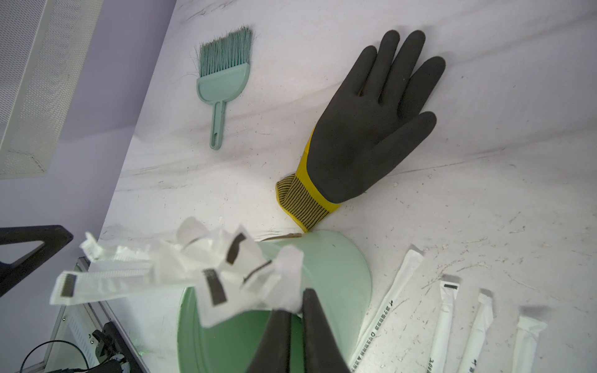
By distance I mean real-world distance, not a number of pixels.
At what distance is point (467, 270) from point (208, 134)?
397 millimetres

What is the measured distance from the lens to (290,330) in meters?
0.075

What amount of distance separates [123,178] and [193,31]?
0.345m

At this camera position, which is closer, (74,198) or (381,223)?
(381,223)

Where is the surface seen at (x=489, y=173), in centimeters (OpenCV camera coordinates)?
(18.4, -0.8, 19.7)

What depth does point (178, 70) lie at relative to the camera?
442mm

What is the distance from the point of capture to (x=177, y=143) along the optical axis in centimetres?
41.3

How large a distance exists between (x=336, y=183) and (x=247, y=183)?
0.484ft

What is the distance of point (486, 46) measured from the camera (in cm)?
21.0

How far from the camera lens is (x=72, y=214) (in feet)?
1.542

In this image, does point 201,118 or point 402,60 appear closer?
point 402,60

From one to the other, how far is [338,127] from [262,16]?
0.810ft

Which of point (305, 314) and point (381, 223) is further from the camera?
point (381, 223)

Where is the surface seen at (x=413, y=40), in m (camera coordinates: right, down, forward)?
(0.125, -0.138, 0.219)

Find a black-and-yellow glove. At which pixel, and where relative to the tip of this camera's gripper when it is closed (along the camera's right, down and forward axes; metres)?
(371,129), offset (0.084, -0.105, 0.136)

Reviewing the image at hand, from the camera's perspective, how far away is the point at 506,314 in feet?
0.592

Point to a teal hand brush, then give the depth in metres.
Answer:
(223, 74), 0.367 metres

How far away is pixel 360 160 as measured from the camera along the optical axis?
229 mm

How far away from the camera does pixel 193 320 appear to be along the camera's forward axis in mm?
143
